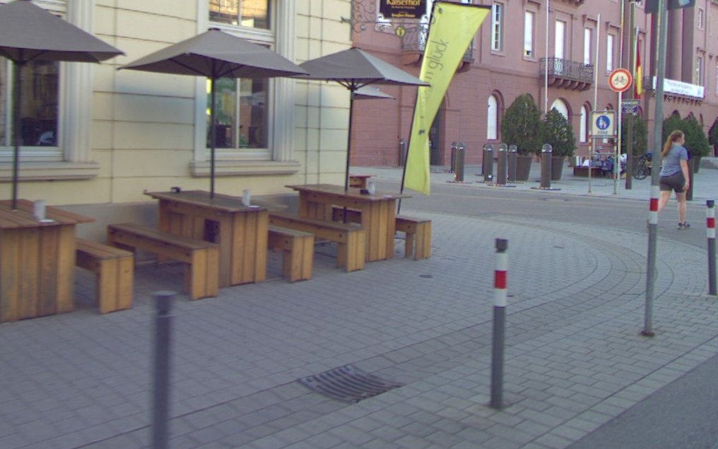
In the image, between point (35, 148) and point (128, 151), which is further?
point (128, 151)

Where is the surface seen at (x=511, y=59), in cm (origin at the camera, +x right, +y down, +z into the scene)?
(867, -905, 4022)

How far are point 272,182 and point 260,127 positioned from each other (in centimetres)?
96

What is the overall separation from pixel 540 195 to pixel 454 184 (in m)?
3.72

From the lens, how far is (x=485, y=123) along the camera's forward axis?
124 feet

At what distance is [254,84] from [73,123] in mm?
3989

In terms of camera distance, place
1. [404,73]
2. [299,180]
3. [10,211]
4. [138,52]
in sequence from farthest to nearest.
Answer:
1. [299,180]
2. [404,73]
3. [138,52]
4. [10,211]

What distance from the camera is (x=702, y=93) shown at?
60290 millimetres

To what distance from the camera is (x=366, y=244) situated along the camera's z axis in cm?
821

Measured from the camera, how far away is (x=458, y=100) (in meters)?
35.7

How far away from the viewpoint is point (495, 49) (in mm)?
38703

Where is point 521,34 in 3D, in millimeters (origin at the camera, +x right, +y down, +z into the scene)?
(9377, -10605, 40788)

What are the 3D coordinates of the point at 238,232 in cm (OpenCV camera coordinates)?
(-117, 7, 678)

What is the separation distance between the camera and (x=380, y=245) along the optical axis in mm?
8474

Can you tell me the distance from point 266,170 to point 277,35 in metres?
1.75

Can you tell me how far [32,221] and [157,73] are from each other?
3.09 metres

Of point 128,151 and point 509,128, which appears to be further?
point 509,128

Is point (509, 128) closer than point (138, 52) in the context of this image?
No

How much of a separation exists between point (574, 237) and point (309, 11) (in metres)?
5.21

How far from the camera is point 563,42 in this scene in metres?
45.0

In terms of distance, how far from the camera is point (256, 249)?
8602 millimetres

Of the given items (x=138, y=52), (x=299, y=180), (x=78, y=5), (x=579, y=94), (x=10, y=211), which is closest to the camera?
(x=10, y=211)

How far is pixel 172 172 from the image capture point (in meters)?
7.95
